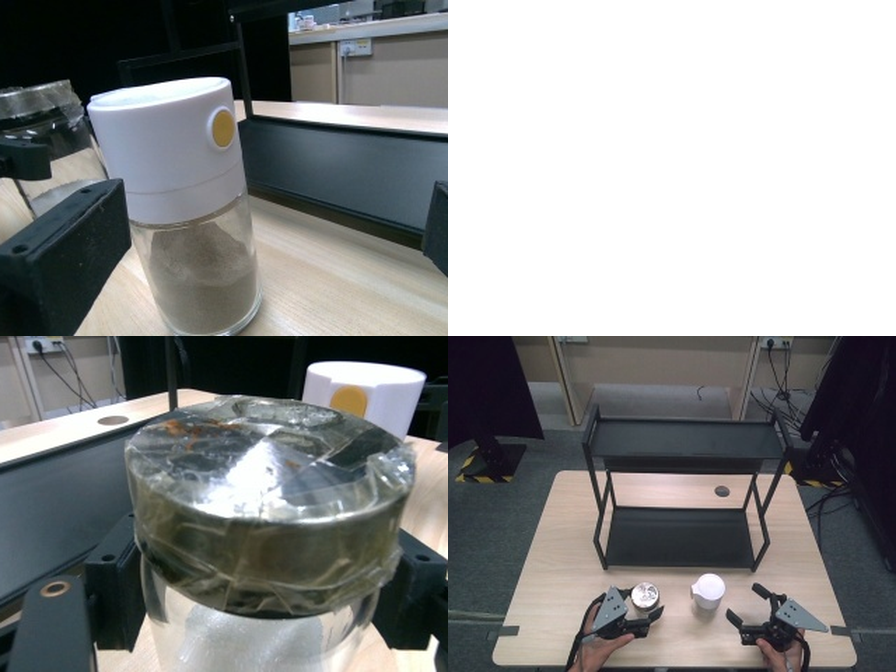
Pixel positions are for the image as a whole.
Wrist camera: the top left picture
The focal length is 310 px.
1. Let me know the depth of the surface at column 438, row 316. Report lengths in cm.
~14.4 centimeters
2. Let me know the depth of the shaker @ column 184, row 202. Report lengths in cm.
~11.0 centimeters
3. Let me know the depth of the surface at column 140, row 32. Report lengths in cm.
~141.9 centimeters
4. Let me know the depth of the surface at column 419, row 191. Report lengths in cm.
~23.5 centimeters
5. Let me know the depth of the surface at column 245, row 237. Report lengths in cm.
~13.4 centimeters
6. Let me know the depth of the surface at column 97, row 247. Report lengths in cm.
~7.1 centimeters
